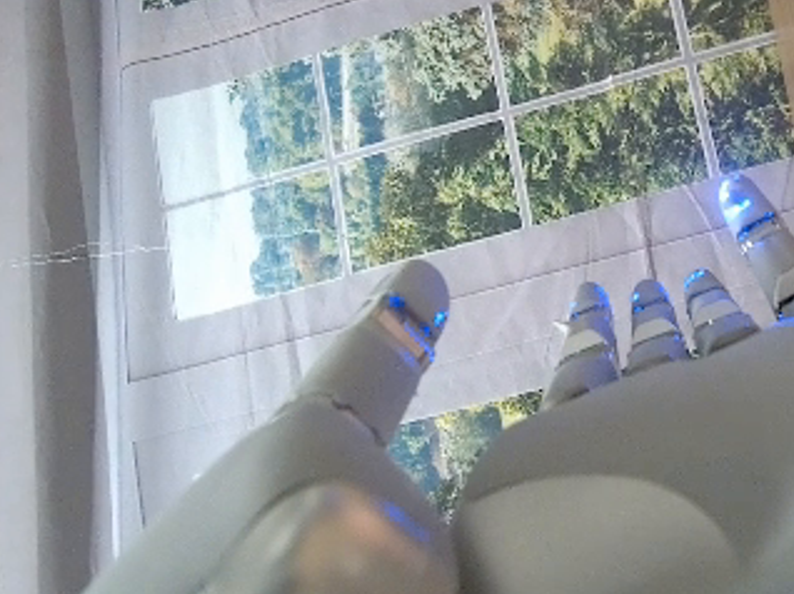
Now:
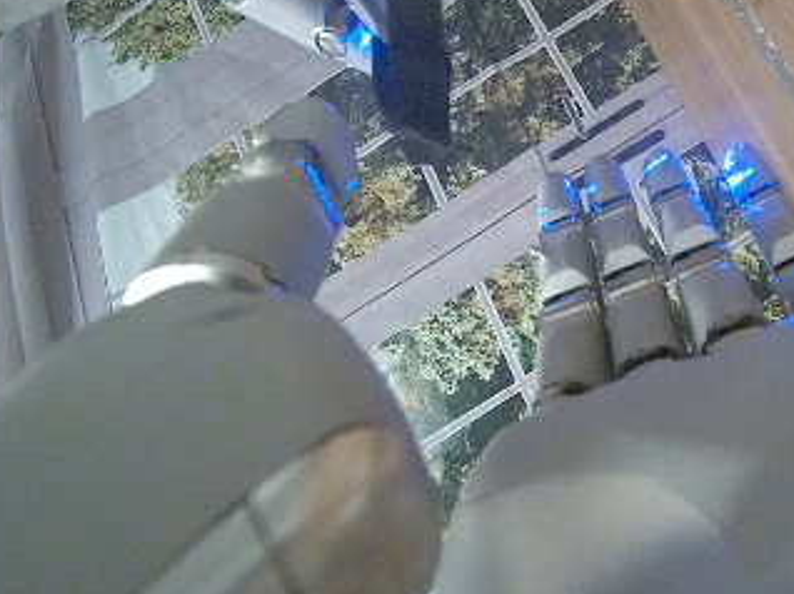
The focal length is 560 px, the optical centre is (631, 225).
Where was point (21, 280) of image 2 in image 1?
out of view
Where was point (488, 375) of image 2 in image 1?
[475, 95]
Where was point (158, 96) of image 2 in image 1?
out of view
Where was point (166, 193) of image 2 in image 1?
out of view
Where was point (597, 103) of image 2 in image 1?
out of view
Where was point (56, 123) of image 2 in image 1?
out of view
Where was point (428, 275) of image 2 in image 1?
out of view
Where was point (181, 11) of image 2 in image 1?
out of view
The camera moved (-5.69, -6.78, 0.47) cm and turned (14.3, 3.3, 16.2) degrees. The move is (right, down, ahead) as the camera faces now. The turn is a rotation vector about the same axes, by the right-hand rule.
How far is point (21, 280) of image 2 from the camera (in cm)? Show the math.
Same point in image 1: out of view, so can't triangulate
Depth by eye: about 66.0 cm
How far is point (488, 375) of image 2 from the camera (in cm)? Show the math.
Same point in image 1: (475, 95)
Lens distortion: small, but non-square pixels can throw off triangulation
Depth by eye: about 57.8 cm
